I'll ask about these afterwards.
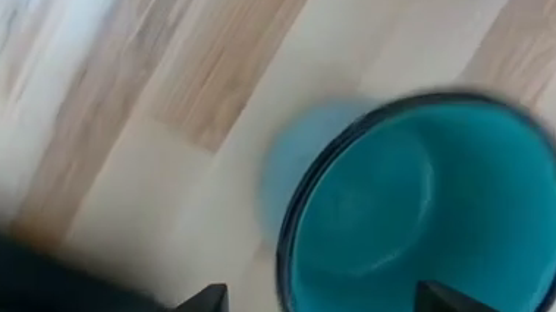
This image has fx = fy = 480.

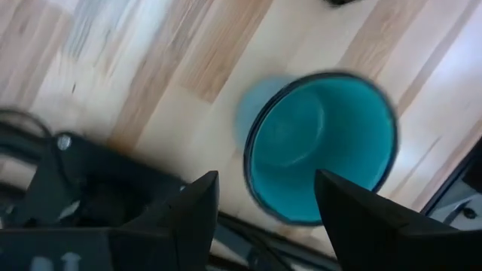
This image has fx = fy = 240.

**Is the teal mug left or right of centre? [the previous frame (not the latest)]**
right

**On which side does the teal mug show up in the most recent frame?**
right

